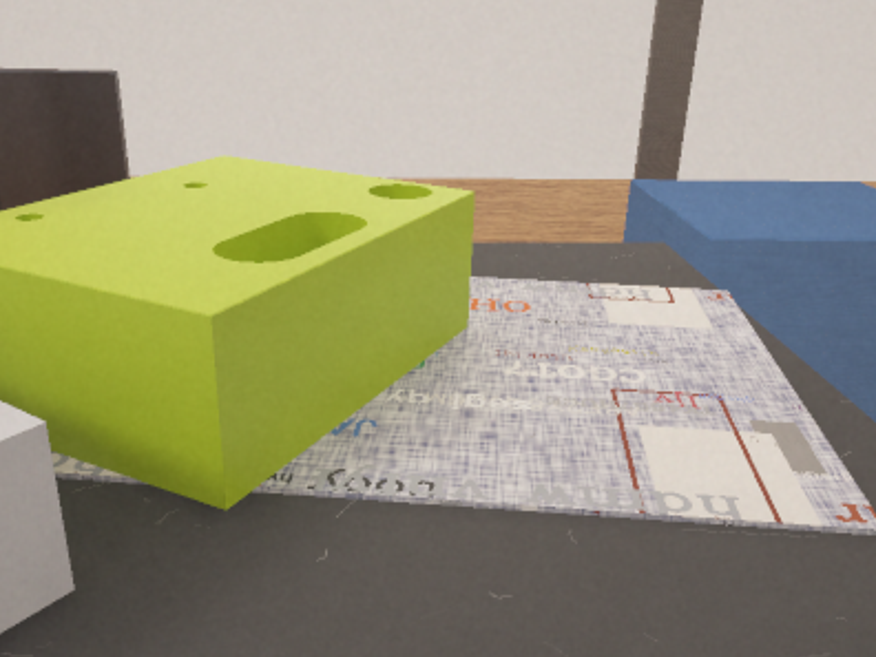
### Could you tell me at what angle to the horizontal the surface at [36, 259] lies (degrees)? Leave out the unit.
0

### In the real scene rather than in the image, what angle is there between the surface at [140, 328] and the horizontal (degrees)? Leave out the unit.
90

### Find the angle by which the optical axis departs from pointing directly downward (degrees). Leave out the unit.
68

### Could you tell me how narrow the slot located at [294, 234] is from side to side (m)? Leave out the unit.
0.035

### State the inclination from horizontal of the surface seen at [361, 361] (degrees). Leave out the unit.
90

